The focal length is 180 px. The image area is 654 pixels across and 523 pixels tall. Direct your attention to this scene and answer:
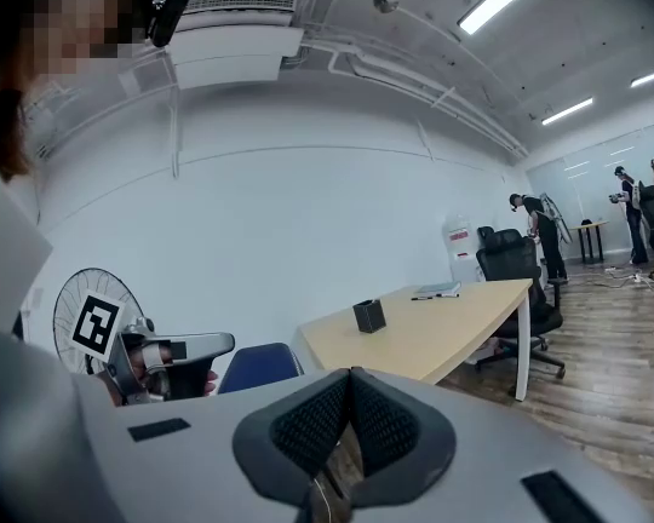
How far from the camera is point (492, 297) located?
0.562 m

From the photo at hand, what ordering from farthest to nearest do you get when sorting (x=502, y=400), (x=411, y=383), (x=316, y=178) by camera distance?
(x=316, y=178) → (x=502, y=400) → (x=411, y=383)

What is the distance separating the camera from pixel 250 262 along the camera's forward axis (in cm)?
117.7

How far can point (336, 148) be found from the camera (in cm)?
149.3

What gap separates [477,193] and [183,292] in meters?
3.505

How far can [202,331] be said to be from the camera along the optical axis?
1027 millimetres

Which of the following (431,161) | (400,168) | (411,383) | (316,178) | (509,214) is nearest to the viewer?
(411,383)

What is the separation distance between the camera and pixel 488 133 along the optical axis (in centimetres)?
200.3

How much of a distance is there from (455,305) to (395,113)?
2.357 meters

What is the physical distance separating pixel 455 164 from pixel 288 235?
2459 mm

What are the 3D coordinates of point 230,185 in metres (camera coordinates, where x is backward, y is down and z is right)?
(-1.209, -0.536, -0.685)

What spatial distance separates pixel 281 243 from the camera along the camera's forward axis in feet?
4.107

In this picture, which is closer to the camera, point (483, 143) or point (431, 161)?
point (431, 161)

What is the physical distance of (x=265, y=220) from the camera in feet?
4.083

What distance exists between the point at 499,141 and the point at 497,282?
3.483 m

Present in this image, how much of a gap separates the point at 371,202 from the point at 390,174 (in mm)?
424

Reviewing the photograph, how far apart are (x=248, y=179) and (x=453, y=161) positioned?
252.8 cm

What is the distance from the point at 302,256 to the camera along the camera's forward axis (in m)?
1.278

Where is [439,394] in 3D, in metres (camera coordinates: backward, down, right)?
(-0.060, 0.059, 0.048)

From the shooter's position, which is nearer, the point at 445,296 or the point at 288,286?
the point at 445,296

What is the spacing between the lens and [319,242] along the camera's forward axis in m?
1.327

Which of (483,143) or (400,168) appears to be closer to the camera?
(400,168)

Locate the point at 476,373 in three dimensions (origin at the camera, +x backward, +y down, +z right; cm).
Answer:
(-92.9, 81.6, 107.8)
